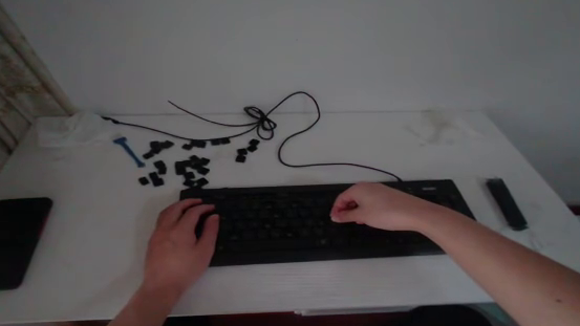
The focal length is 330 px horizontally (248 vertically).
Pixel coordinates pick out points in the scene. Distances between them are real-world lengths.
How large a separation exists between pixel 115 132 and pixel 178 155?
13.0 cm

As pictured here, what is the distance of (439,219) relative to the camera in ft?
1.14

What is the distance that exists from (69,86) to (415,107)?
649mm

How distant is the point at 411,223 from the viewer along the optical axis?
0.35 m

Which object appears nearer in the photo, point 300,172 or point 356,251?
point 356,251

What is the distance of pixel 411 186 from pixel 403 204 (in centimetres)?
16.1

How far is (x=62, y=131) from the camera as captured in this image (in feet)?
1.74

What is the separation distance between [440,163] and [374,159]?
11.0 centimetres

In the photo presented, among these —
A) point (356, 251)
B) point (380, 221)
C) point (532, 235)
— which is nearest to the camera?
point (380, 221)

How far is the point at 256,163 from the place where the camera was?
54.3 centimetres

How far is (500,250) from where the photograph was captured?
1.020 feet

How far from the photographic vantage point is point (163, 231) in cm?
38.3

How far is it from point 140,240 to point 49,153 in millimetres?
256

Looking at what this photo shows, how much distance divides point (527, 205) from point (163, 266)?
0.53 meters

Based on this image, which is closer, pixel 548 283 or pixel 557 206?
pixel 548 283

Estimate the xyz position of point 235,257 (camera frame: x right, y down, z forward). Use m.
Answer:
(-0.072, 0.159, 0.411)

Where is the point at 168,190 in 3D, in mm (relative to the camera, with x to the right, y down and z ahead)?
(-190, 55, 491)

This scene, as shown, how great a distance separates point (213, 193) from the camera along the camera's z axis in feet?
1.56

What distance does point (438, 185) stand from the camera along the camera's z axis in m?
0.52

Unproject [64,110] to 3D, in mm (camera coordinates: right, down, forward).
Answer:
(-405, -127, 548)

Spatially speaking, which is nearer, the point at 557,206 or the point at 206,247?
the point at 206,247

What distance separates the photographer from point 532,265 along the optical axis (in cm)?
29.2

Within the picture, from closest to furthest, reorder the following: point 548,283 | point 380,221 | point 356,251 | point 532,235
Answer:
point 548,283, point 380,221, point 356,251, point 532,235
